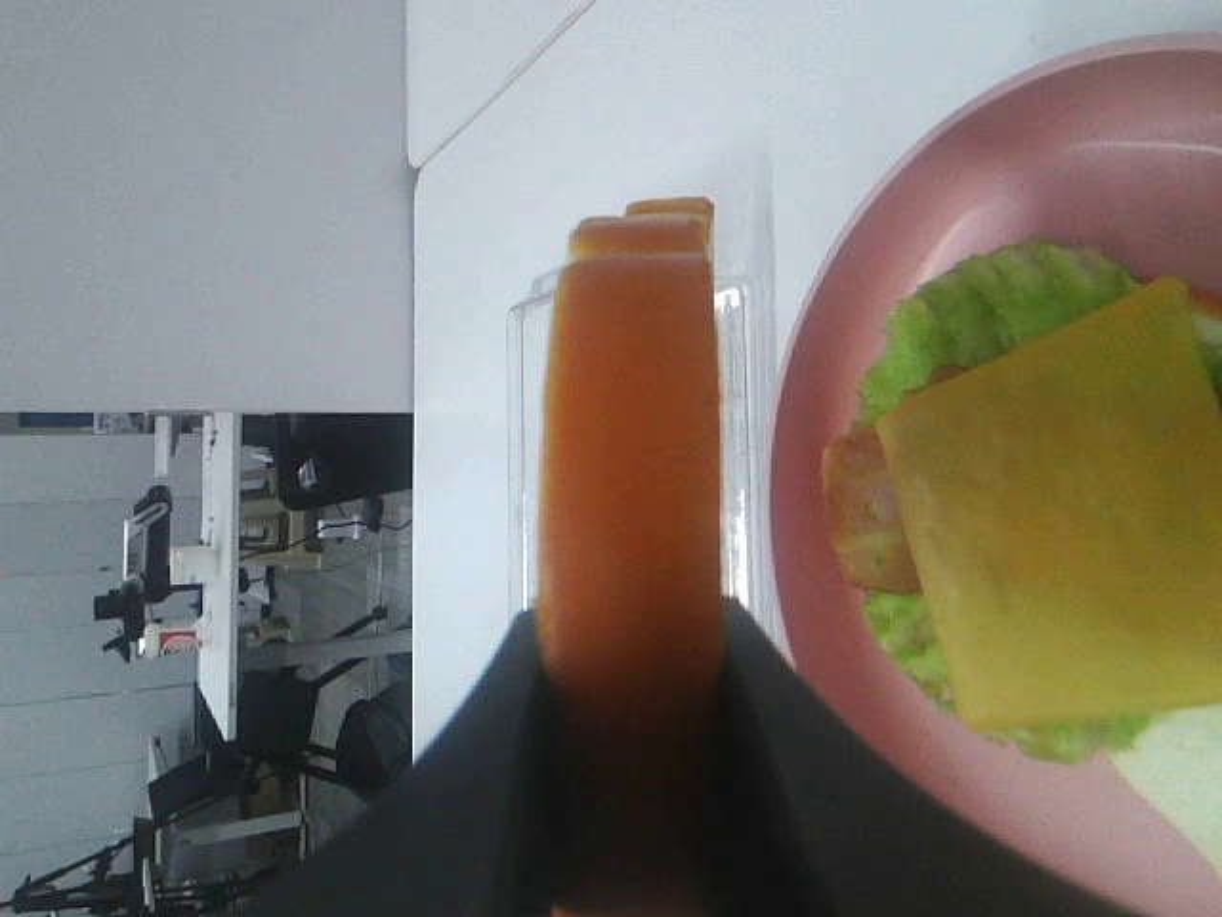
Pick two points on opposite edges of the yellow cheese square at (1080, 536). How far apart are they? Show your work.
True size ≈ 7.9 cm
Edges: (1027, 344), (1129, 713)
Size in the image = √((1129 - 1027)² + (713 - 344)²) = 383 px
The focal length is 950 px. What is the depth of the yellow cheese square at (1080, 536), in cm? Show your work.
Distance = focal length · true size / size in the image = 950 · 7.9 / 383 = 19.6 cm
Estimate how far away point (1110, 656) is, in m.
0.198
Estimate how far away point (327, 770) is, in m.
2.869
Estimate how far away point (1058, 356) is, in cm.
20.6
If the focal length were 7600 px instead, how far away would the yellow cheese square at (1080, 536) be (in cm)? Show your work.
Distance = focal length · true size / size in the image = 7600 · 7.9 / 383 = 156.8 cm
